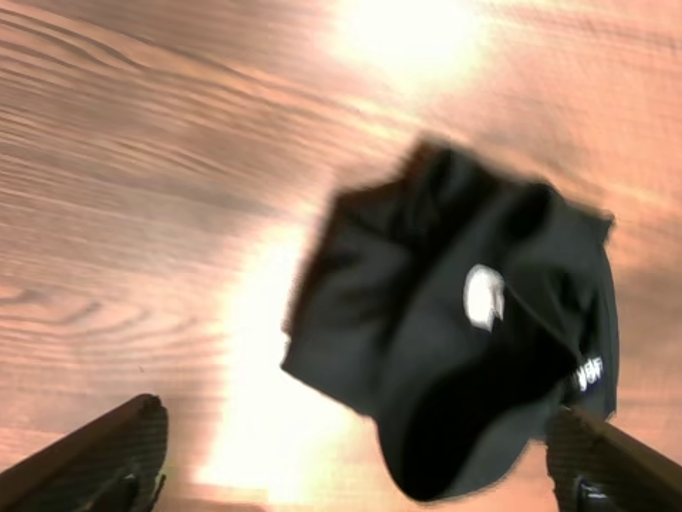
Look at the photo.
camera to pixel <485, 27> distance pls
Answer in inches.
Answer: 9.7
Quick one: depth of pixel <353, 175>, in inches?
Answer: 10.9
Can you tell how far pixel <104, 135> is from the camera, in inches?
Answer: 10.0
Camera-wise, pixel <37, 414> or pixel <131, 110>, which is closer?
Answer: pixel <131, 110>
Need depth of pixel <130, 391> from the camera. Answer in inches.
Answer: 13.2
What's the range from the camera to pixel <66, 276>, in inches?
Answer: 11.4
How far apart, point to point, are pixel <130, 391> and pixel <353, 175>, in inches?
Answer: 8.7
